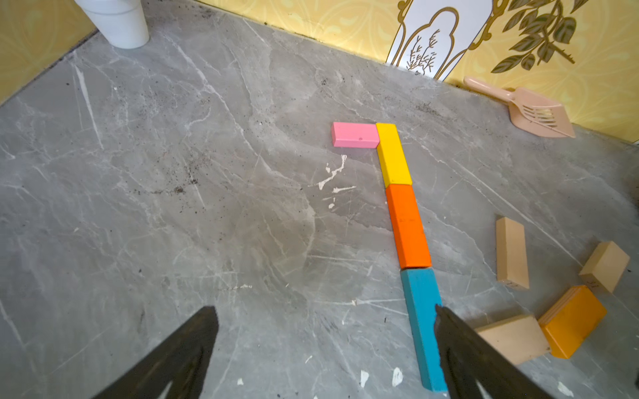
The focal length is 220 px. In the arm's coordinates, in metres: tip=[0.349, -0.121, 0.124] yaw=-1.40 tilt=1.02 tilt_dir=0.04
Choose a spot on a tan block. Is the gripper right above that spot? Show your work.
Tan block: at (511, 240)
Going straight down, the gripper lands at: (295, 327)
Offset right in the picture ≈ 0.247 m
Offset up in the picture ≈ 0.082 m
Picture right, in the arm's axes = (cos(yaw), sin(yaw)) = (cos(-1.40), sin(-1.40)) = (0.170, -0.985)
Picture up, in the arm's axes = (-sin(yaw), cos(yaw)) = (0.985, 0.170)
Move = offset right × picture right + offset up × picture up = 0.247 × (0.170, -0.985) + 0.082 × (0.985, 0.170) = (0.123, -0.229) m
Goal = tip + move = (0.349, -0.121) + (0.123, -0.229) = (0.472, -0.350) m
Distance to move = √(0.123² + (-0.229)²) = 0.260 m
Lined up (within 0.02 m)? 0.260 ≥ 0.02, so no
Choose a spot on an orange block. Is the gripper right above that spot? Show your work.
Orange block: at (413, 254)
Going straight down, the gripper lands at: (295, 327)
Offset right in the picture ≈ 0.118 m
Offset up in the picture ≈ 0.062 m
Picture right, in the arm's axes = (cos(yaw), sin(yaw)) = (cos(-1.40), sin(-1.40)) = (0.170, -0.985)
Picture up, in the arm's axes = (-sin(yaw), cos(yaw)) = (0.985, 0.170)
Move = offset right × picture right + offset up × picture up = 0.118 × (0.170, -0.985) + 0.062 × (0.985, 0.170) = (0.081, -0.106) m
Goal = tip + move = (0.349, -0.121) + (0.081, -0.106) = (0.430, -0.227) m
Distance to move = √(0.081² + (-0.106)²) = 0.133 m
Lined up (within 0.02 m)? 0.133 ≥ 0.02, so no
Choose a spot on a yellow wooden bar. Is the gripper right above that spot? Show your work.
Yellow wooden bar: at (393, 164)
Going straight down, the gripper lands at: (295, 327)
Offset right in the picture ≈ 0.113 m
Offset up in the picture ≈ 0.168 m
Picture right, in the arm's axes = (cos(yaw), sin(yaw)) = (cos(-1.40), sin(-1.40)) = (0.170, -0.985)
Picture up, in the arm's axes = (-sin(yaw), cos(yaw)) = (0.985, 0.170)
Move = offset right × picture right + offset up × picture up = 0.113 × (0.170, -0.985) + 0.168 × (0.985, 0.170) = (0.185, -0.083) m
Goal = tip + move = (0.349, -0.121) + (0.185, -0.083) = (0.534, -0.204) m
Distance to move = √(0.185² + (-0.083)²) = 0.203 m
Lined up (within 0.02 m)? 0.203 ≥ 0.02, so no
